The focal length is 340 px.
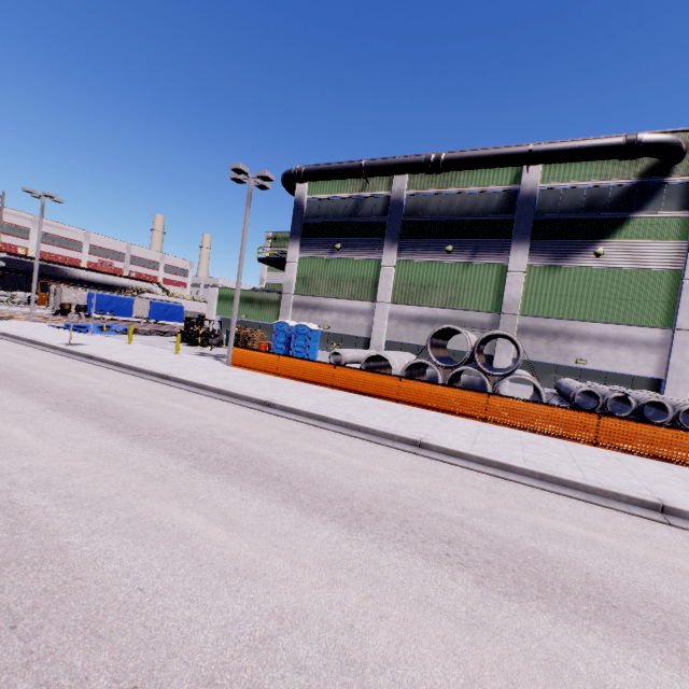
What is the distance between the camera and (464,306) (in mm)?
21734

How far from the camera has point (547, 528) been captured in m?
5.90

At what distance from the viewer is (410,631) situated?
11.2ft

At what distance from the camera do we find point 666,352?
17.5 m

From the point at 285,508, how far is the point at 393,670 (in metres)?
2.74

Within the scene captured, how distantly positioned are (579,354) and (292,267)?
65.8 feet

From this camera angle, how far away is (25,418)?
763cm

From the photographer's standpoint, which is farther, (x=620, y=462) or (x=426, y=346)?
(x=426, y=346)

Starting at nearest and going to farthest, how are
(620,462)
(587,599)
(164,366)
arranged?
(587,599) < (620,462) < (164,366)

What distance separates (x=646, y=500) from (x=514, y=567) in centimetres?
464

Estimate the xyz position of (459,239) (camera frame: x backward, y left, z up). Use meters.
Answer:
(-21.97, -7.31, 6.69)

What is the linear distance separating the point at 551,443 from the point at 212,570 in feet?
35.0

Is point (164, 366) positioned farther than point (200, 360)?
No

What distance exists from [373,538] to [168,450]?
14.8 ft

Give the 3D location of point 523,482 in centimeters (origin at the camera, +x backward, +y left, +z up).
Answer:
(-772, -402, -310)

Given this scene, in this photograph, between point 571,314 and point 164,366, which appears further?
point 571,314

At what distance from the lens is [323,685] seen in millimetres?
2791

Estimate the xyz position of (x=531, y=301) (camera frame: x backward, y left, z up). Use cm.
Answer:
(-2016, -1093, 249)

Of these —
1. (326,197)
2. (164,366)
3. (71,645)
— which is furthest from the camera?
(326,197)

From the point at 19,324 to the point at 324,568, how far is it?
30298 mm

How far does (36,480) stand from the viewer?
5199mm

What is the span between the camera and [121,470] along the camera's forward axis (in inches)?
231

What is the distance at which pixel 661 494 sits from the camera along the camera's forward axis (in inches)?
297
